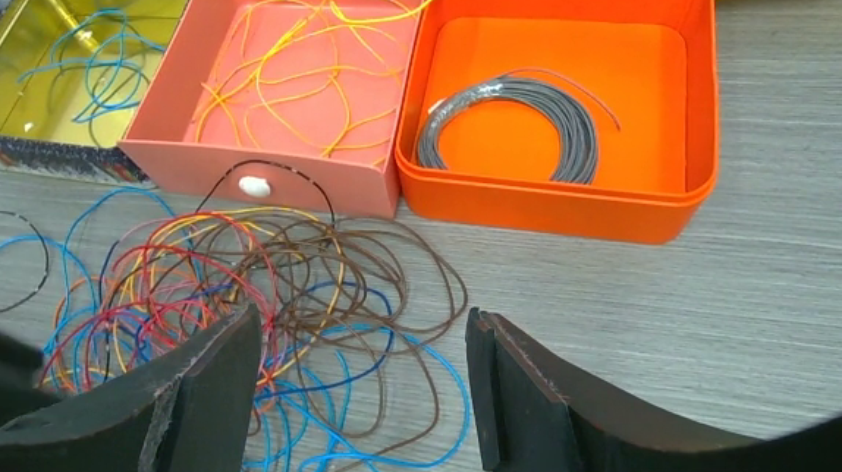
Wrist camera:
For someone facing the lens head-on, which arm, left or right, would have to reach across their body to touch the grey coil?
Right.
In a 180-degree rotated copy of this photo, is the gripper to the right of the grey coil?
Yes.
